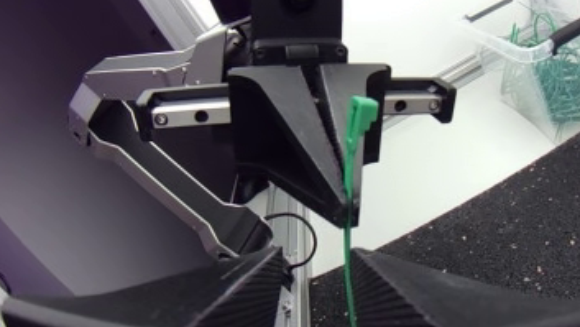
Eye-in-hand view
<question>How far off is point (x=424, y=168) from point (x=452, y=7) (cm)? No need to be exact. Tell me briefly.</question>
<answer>Looks like 38 centimetres.</answer>
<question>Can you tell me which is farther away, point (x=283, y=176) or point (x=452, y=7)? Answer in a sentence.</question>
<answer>Point (x=452, y=7) lies farther out.</answer>
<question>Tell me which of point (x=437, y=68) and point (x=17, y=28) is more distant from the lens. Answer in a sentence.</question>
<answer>I think point (x=17, y=28).</answer>
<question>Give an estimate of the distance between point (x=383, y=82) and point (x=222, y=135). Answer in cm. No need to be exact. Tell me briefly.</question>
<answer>~8 centimetres</answer>
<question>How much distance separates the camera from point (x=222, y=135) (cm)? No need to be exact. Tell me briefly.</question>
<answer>Somewhere near 18 centimetres.</answer>
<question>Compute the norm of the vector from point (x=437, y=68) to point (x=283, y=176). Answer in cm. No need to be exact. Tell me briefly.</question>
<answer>Around 74 centimetres.</answer>
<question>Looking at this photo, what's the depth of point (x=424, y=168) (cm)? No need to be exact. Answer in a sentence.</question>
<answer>The camera is 61 centimetres from point (x=424, y=168).</answer>
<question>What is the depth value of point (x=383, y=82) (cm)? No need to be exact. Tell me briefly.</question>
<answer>Looks like 17 centimetres.</answer>
